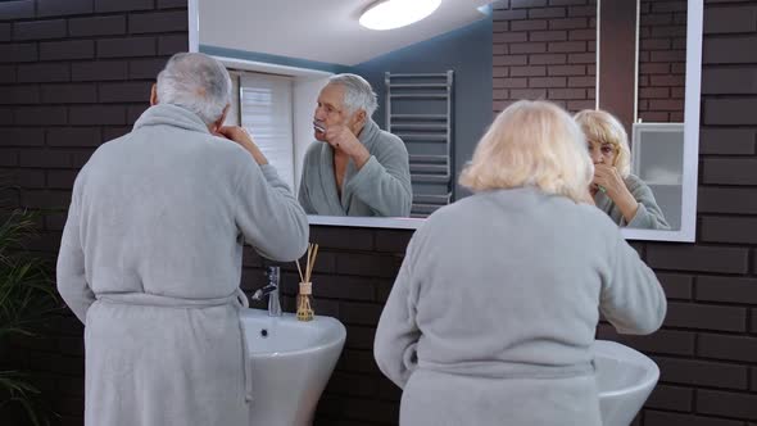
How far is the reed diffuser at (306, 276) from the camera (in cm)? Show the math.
Opposite edges: (309, 243), (305, 321)
True span ≈ 23.7 cm
Span in pixels = √((309 - 305)² + (321 - 243)²) = 78 px
Focal length ≈ 810 px
Depth = focal length × true span / span in pixels = 810 × 23.7 / 78 = 246.1 cm
